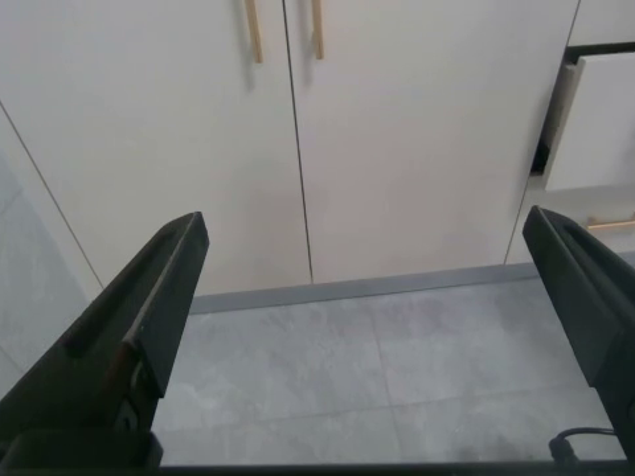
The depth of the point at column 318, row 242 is 799mm.
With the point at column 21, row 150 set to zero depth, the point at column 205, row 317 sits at 358mm.
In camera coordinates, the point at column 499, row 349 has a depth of 869mm.
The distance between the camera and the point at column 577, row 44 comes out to 591mm.
